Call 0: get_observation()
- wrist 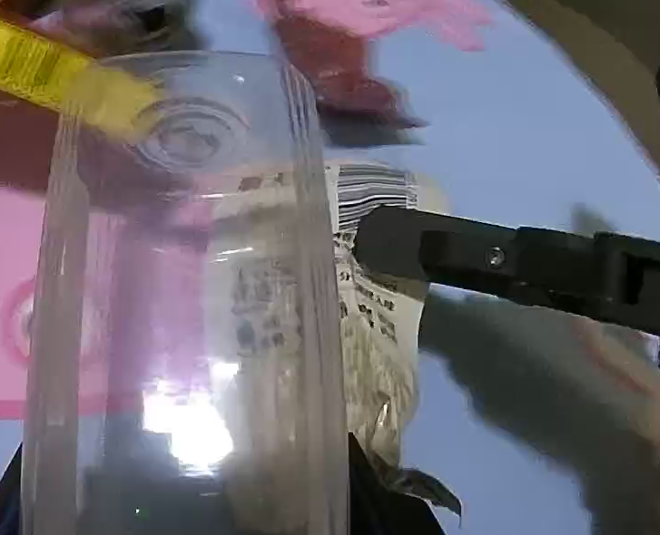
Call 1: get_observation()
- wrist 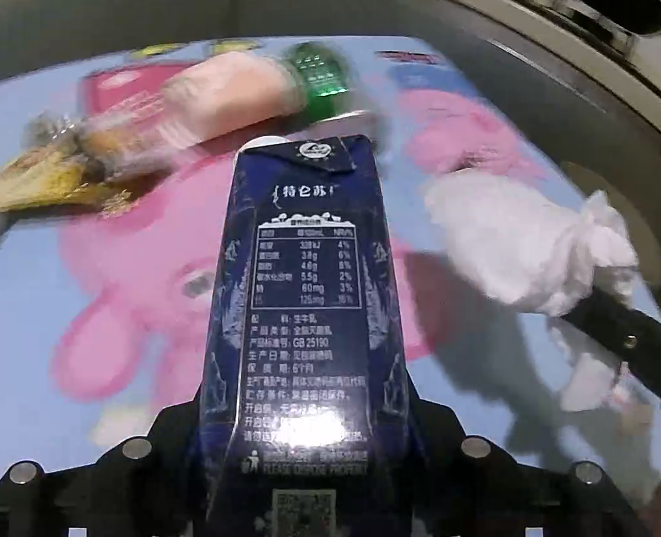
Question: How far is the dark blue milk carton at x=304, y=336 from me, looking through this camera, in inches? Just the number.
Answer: 3.2

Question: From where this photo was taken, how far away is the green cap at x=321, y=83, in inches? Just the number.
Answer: 9.1

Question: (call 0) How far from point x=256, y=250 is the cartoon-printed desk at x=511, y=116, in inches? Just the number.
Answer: 8.8

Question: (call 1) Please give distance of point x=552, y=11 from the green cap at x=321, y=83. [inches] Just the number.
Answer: 28.1

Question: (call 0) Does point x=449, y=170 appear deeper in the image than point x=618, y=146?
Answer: no

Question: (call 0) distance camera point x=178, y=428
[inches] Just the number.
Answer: 3.2

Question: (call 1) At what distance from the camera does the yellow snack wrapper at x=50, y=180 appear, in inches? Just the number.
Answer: 7.5

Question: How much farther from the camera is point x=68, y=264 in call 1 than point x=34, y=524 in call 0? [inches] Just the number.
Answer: 4.4

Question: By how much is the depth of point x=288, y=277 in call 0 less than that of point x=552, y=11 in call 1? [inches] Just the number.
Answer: 19.6

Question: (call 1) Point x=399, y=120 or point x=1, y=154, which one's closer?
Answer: point x=1, y=154

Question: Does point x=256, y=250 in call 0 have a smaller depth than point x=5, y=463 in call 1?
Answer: yes

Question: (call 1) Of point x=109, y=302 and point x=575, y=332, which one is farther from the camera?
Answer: point x=109, y=302

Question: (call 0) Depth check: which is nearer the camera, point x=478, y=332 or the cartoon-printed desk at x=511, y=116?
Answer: point x=478, y=332

